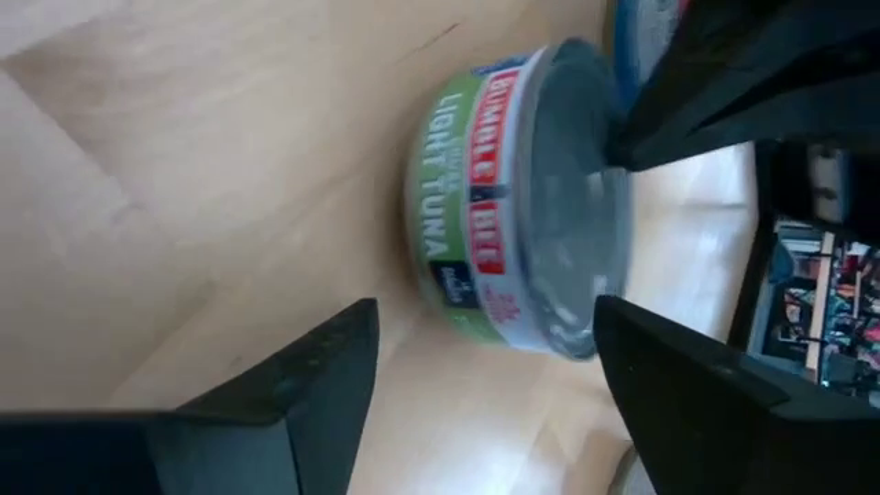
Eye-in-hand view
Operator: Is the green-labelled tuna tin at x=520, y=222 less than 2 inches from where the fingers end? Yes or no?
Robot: Yes.
